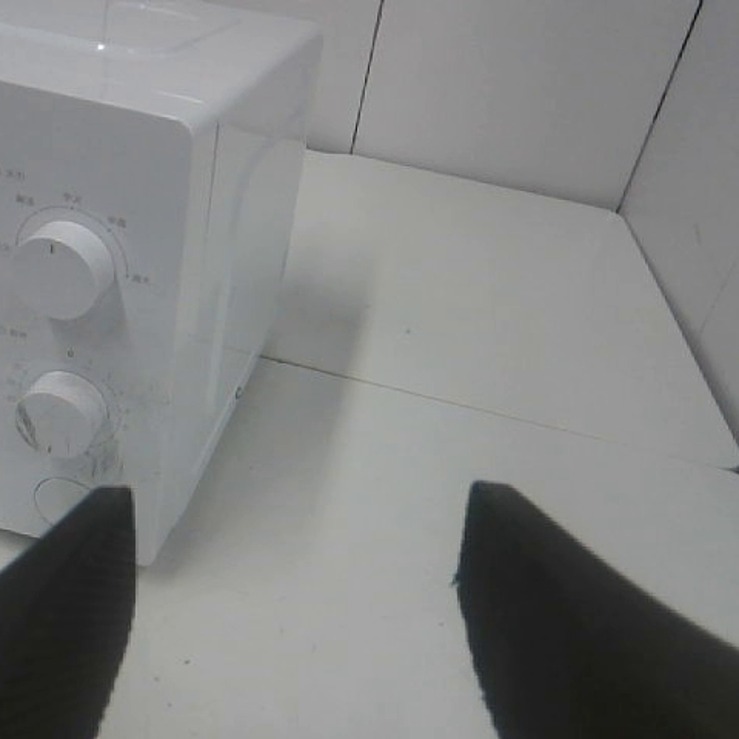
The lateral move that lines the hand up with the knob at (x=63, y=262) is 8.8 cm to the left.
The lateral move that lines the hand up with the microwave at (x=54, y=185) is 9.2 cm to the left.
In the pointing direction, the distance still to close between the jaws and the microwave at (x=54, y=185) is 20.6 cm.
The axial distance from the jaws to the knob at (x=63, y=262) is 19.2 cm.
